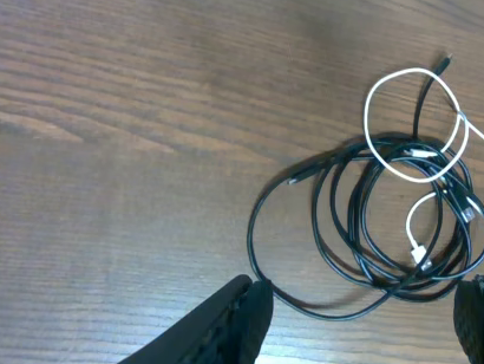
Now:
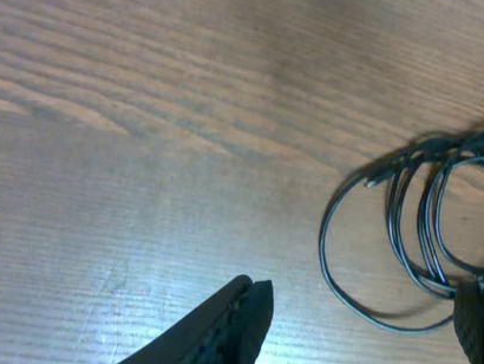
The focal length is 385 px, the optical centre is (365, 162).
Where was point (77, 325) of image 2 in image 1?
[39, 314]
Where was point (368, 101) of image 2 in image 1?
[300, 98]
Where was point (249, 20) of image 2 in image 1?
[187, 39]
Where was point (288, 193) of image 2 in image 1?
[232, 183]
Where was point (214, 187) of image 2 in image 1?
[163, 182]
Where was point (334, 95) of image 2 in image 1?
[268, 95]
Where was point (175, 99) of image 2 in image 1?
[124, 109]
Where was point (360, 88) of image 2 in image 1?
[291, 88]
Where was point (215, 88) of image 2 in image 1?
[160, 97]
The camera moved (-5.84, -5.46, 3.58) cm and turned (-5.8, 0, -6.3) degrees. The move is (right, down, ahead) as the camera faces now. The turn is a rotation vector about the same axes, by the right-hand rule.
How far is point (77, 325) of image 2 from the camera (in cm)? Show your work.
Match in image 1: (39, 314)
Lens distortion: too large to triangulate
Depth by eye ≈ 26.3 cm
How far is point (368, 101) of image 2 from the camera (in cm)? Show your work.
Match in image 1: (300, 98)
Lens distortion: small
Without the rotation = (300, 98) rotated by (5.8, 0, 6.3) degrees = (308, 50)
Parallax in x = 308 - 368 = -60 px
Pixels from centre = 308 - 365 = -57 px
Depth = (focal length · move right - pixels from centre · move ahead) / parallax = (385 · (-5.84) - (-57) · 3.58) / (-60) = (-2248.4 - (-204.06)) / (-60) = -2044.34 / (-60) = 34.1 cm
